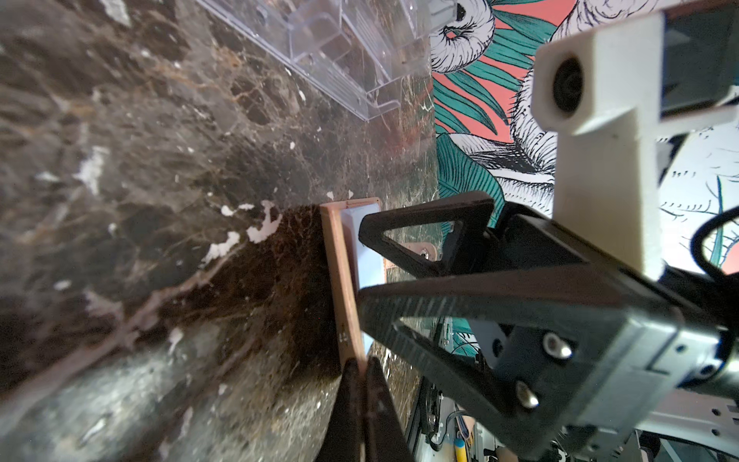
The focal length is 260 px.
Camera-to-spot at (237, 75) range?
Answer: 10.2 cm
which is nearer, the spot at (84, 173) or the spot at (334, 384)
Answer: the spot at (84, 173)
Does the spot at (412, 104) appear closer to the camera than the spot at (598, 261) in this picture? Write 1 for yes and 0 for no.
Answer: 0
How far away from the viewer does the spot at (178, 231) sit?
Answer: 8.0 cm
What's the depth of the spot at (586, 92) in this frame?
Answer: 9.3 cm
